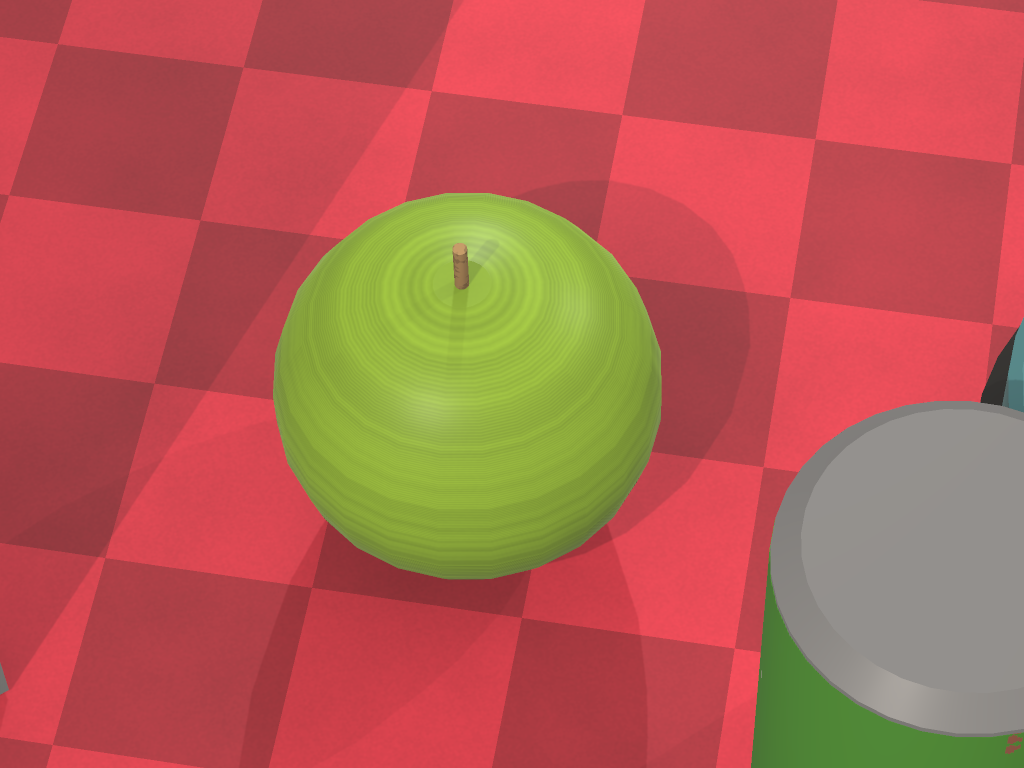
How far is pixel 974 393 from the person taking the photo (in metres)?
0.62

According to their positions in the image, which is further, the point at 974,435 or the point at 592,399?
the point at 592,399

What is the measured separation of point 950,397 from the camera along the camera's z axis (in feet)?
2.04

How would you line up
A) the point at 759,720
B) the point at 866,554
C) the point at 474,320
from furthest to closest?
1. the point at 474,320
2. the point at 759,720
3. the point at 866,554

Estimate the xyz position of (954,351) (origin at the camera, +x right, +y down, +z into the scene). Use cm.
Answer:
(8.4, -0.6, 62.8)

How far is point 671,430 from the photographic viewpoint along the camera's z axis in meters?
0.62

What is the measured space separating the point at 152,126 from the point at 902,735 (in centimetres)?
27.1

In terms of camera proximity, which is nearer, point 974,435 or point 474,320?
point 974,435

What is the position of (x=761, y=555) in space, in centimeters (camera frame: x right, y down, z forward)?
(4.6, 3.1, 60.4)

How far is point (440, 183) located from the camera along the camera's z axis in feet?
2.14

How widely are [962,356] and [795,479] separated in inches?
6.86

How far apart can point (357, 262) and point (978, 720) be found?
0.17 metres

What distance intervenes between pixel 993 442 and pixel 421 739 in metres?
0.16

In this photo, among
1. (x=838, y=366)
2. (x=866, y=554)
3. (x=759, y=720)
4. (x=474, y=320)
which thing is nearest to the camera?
(x=866, y=554)

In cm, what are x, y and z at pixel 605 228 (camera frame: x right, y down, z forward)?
(1.8, -3.1, 64.6)

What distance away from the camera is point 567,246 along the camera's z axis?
0.57 metres

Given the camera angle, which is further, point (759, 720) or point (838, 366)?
point (838, 366)

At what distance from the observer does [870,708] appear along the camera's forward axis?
0.44 metres

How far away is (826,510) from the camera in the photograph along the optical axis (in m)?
0.45

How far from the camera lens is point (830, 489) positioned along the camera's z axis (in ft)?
1.49

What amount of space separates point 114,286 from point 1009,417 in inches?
9.19

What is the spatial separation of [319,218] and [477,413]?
10.7 centimetres

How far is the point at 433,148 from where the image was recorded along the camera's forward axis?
0.66 m
